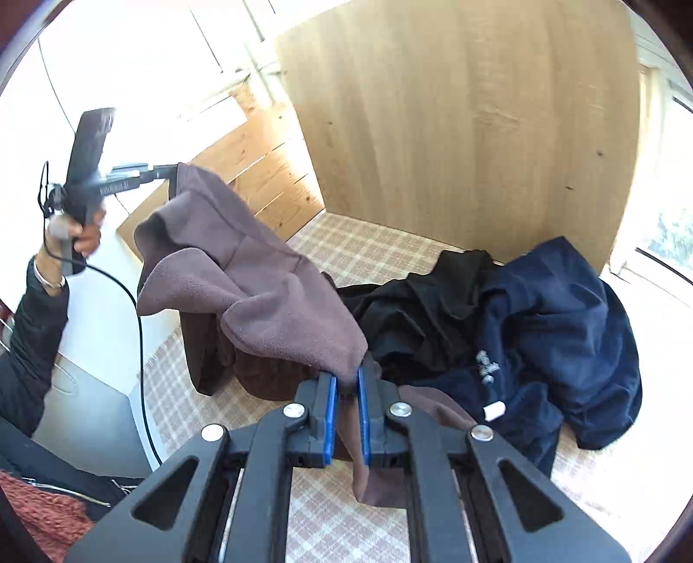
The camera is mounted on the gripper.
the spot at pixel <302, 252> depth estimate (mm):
522
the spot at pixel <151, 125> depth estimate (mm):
327
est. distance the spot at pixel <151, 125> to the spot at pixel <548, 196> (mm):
632
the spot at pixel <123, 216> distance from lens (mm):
346
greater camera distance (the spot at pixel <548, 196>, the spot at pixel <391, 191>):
spot at pixel <391, 191>
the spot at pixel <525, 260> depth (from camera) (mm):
242
